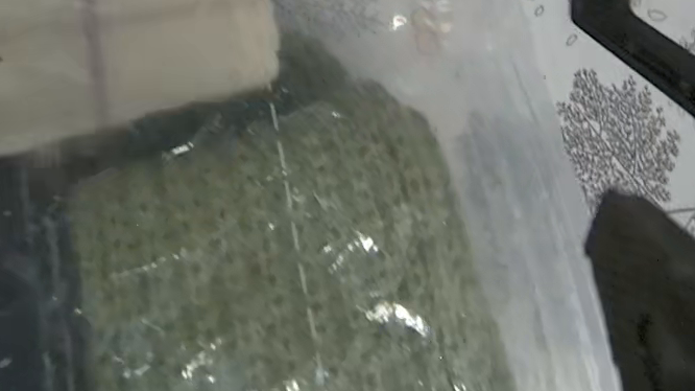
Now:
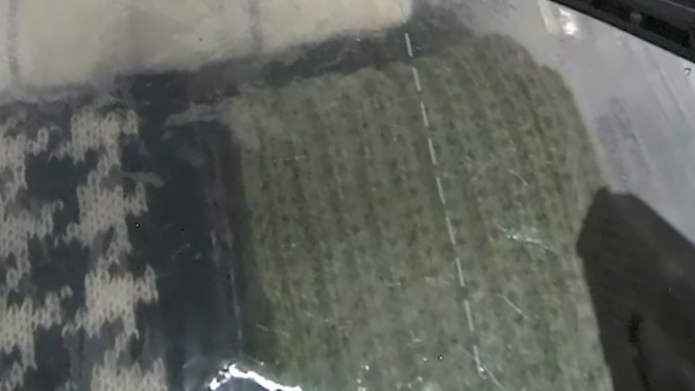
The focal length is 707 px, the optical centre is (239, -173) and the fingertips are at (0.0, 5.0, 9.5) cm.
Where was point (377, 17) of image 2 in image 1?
[240, 83]
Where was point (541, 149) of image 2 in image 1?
[407, 217]
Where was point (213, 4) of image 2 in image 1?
[50, 81]
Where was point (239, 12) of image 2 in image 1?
[81, 88]
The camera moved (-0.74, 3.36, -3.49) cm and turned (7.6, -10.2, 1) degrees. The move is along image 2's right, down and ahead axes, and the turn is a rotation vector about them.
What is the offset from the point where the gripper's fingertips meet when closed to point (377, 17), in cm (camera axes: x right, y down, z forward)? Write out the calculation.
In image 1: (240, 83)
Lens distortion: small
With the camera's turn undone = (240, 83) rotated by (-7.6, 10.2, -1) degrees = (377, 200)
Parallax in y = 200 − 17 = 183 px
Pixels from centre = 200 − (-173) = 373 px
Depth = (focal length × move down − pixels from centre × move ahead) / parallax = (707 × 3.36 − 373 × (-3.49)) / 183 = (2375.52 − (-1301.77)) / 183 = 3677.29 / 183 = 20.1 cm
Right of the camera ≈ 3.9 cm
Down from the camera ≈ 5.0 cm
From the fingertips = (right, down, depth) − fingertips = (3.9, 5.0, 20.1) − (0.0, 5.0, 9.5) = (3.9, 0.0, 10.6) cm
Would the fingertips close on that exact spot? no
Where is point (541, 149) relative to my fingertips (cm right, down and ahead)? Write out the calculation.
In image 1: (407, 217)
Lens distortion: small
With the camera's turn undone = (407, 217) rotated by (-7.6, 10.2, -1) degrees = (580, 377)
Parallax in y = 377 − 149 = 228 px
Pixels from centre = 377 − (-173) = 550 px
Depth = (focal length × move down − pixels from centre × move ahead) / parallax = (707 × 3.36 − 550 × (-3.49)) / 228 = (2375.52 − (-1919.5)) / 228 = 4295.02 / 228 = 18.8 cm
Right of the camera ≈ 8.1 cm
Down from the camera ≈ 8.0 cm
From the fingertips = (right, down, depth) − fingertips = (8.1, 8.0, 18.8) − (0.0, 5.0, 9.5) = (8.1, 3.0, 9.3) cm
Would the fingertips close on that exact spot? no
